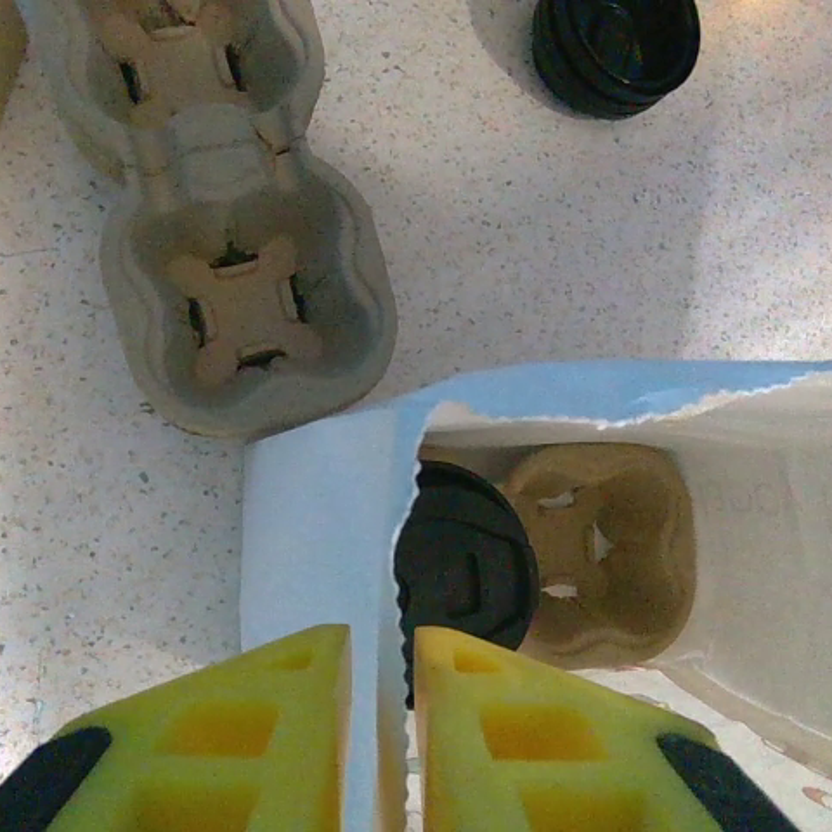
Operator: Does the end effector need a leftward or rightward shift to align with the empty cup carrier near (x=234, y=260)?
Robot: left
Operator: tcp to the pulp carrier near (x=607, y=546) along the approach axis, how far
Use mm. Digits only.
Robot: 175
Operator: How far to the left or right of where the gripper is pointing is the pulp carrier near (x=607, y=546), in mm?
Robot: right by 100
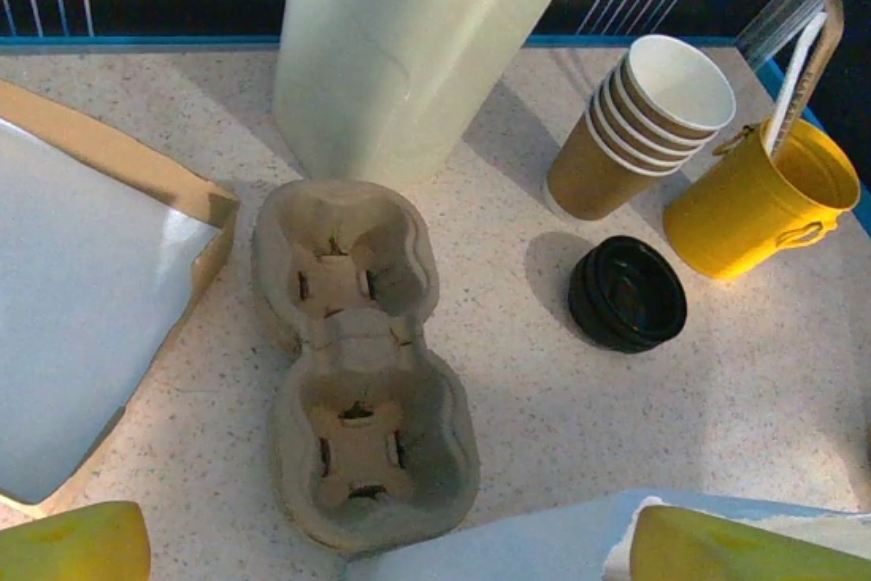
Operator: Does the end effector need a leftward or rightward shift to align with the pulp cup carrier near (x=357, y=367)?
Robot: left
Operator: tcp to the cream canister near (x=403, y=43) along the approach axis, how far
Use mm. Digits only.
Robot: 303
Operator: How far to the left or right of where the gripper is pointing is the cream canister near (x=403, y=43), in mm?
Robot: right by 7
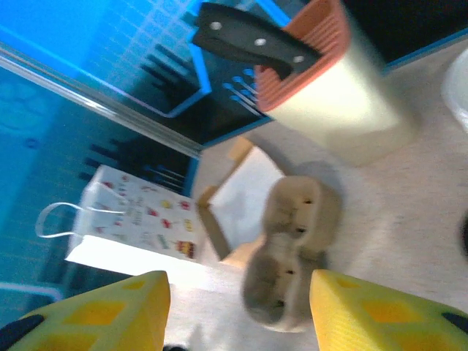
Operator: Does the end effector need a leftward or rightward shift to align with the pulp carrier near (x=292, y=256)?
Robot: right
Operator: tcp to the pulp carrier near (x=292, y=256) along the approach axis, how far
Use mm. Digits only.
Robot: 232
